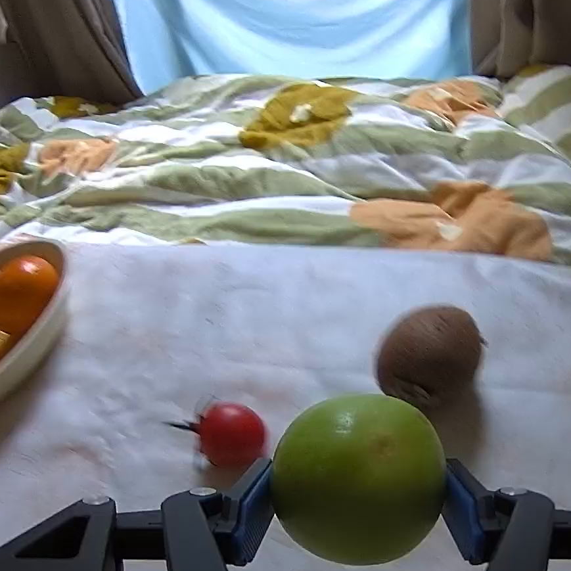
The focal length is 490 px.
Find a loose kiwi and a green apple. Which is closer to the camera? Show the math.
Loose kiwi: at (428, 355), depth ≈ 22.2 cm
Green apple: at (359, 478), depth ≈ 11.2 cm
Comparison: 11.2 < 22.2
Answer: green apple
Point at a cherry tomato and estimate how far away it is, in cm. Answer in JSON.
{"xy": [232, 433], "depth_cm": 22.1}
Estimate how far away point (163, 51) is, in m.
1.370
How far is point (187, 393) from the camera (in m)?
0.268
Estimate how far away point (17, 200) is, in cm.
92.1
